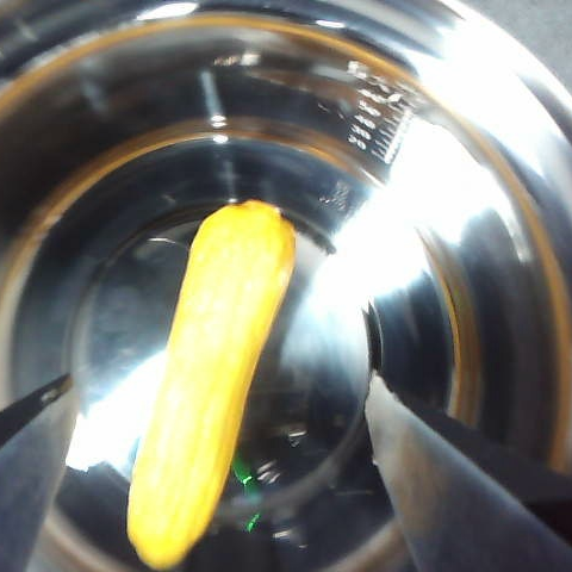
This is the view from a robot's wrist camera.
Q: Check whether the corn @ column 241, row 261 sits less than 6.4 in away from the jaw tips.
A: yes
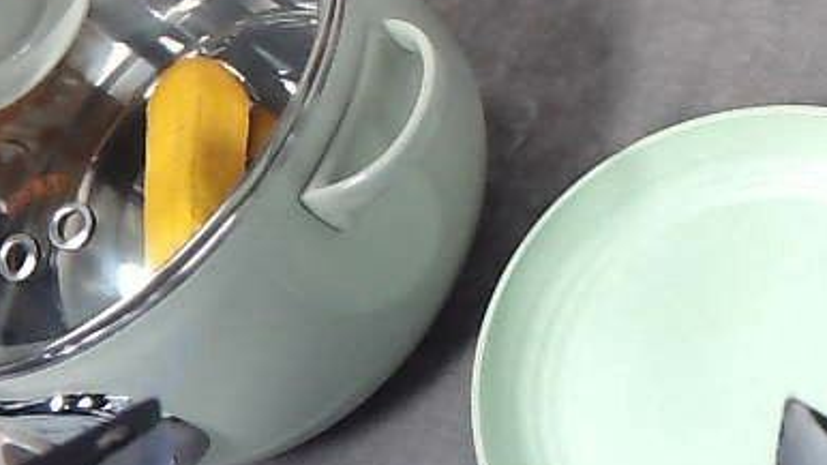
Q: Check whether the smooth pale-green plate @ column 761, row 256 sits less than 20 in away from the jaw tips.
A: yes
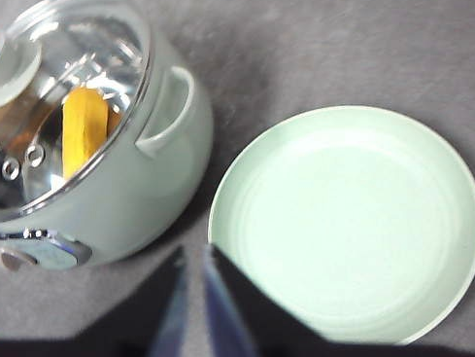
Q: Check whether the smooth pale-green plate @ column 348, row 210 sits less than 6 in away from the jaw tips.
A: no
